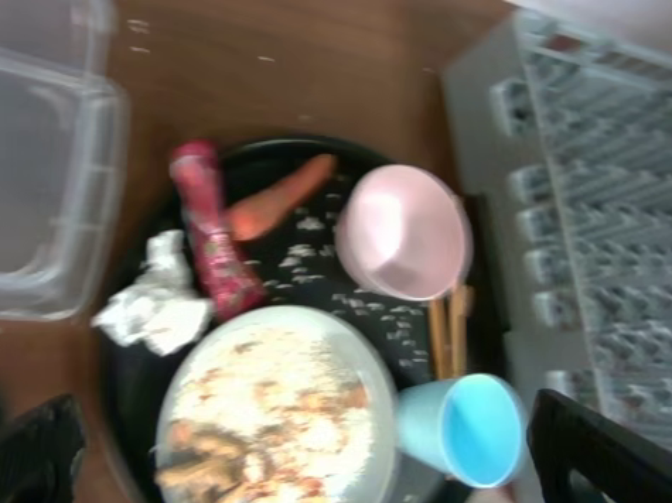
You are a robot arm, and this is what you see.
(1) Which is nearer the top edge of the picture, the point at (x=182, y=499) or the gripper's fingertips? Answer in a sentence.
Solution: The gripper's fingertips are nearer the top of the picture than the point at (x=182, y=499).
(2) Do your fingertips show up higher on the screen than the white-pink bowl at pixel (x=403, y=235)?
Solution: No.
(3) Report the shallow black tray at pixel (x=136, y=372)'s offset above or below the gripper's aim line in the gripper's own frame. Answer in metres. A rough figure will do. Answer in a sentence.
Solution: Shift 0.14 m down.
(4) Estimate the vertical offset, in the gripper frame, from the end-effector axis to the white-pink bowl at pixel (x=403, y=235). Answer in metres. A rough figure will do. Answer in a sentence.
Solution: The gripper should go 0.11 m down.
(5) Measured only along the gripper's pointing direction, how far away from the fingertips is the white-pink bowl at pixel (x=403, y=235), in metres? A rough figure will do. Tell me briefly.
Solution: 0.34 m or so.
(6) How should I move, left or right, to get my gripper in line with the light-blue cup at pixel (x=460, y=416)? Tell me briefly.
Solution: Right, as far as I can tell.
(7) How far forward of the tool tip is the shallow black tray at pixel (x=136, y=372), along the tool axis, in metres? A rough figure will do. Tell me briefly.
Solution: The shallow black tray at pixel (x=136, y=372): 0.18 m.
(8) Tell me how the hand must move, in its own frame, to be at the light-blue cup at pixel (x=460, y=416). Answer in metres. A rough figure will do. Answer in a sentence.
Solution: Shift 0.12 m right, 0.21 m down and 0.21 m forward.
